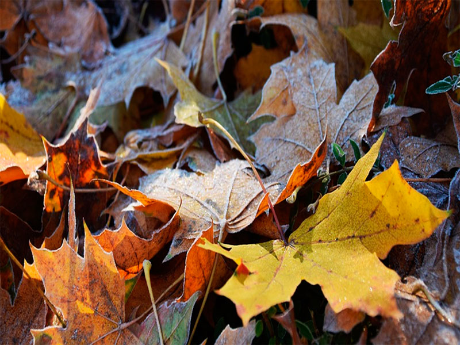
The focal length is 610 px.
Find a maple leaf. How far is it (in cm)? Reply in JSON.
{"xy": [337, 246], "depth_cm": 28.6}
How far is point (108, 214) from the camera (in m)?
0.374
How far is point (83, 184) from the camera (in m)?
0.373
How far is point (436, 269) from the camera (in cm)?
28.0
